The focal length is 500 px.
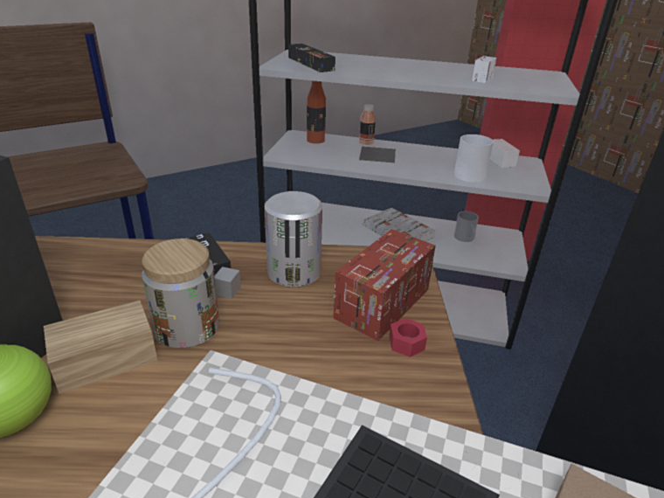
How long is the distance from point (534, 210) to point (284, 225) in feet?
5.090

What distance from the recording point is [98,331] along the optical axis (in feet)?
1.714

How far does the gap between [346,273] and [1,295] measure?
0.350m

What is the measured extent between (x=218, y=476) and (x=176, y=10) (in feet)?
7.716

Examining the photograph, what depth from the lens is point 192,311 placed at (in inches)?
21.13

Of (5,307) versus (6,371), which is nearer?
(6,371)

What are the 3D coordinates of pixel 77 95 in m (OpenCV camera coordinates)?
(-0.838, -0.504, 1.639)

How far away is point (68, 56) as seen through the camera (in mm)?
1574

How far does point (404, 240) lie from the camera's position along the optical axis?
0.640 meters

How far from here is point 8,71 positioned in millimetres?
1510

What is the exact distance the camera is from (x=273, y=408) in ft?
1.612

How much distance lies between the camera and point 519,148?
1781 millimetres

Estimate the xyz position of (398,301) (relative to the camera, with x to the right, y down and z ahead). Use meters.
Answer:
(0.079, 0.063, 0.596)

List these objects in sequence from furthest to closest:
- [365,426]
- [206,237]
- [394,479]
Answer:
[206,237] → [365,426] → [394,479]

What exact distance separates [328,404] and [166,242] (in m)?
0.249

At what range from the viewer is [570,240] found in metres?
2.201

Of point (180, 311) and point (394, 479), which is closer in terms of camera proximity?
point (394, 479)
